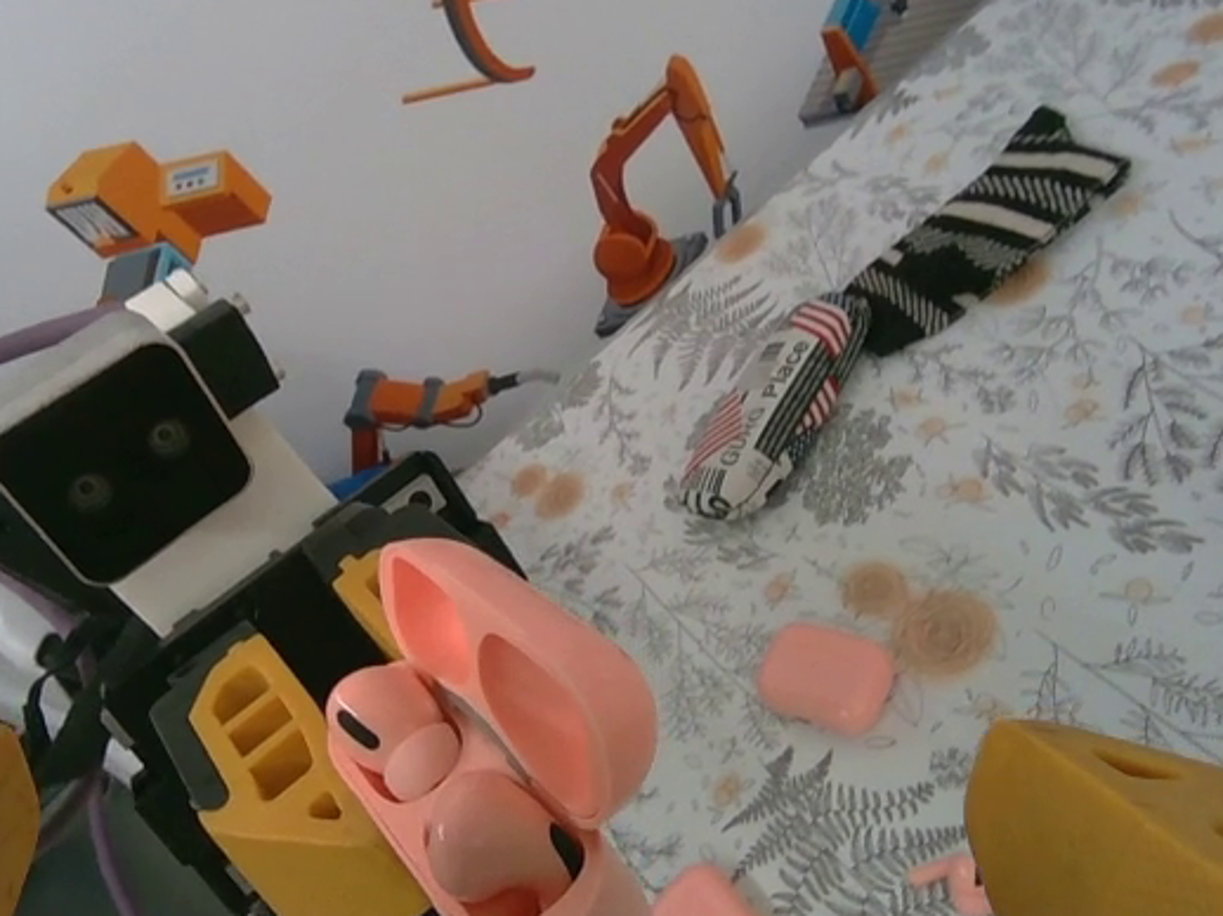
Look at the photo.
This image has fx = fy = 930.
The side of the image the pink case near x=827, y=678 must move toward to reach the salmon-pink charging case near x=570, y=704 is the left.
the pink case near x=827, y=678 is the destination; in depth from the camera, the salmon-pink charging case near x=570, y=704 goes farther
